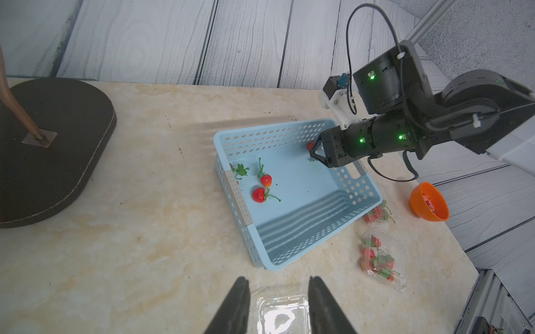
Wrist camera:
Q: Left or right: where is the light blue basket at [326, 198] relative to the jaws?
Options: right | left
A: right
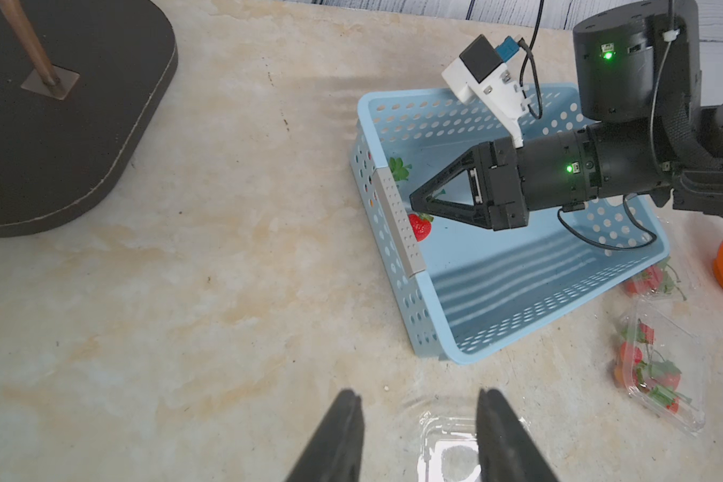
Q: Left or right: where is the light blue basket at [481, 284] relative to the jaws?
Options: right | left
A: right
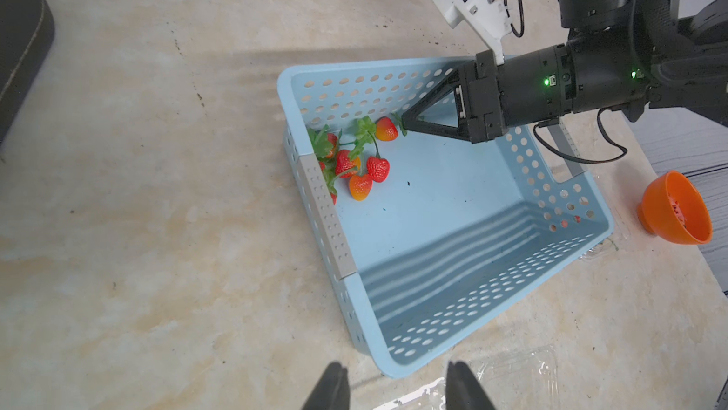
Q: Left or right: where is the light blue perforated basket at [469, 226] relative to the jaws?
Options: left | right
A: right
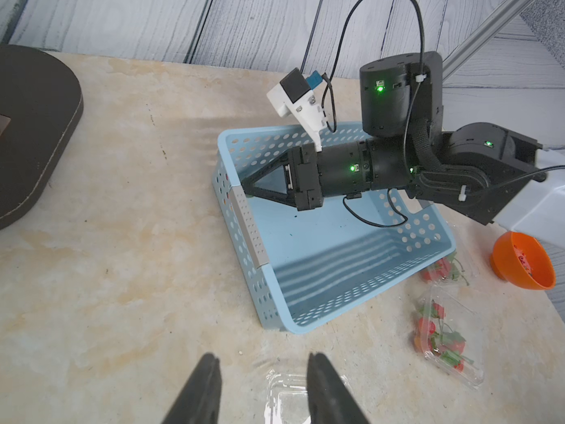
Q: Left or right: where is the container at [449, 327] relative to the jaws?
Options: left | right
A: right
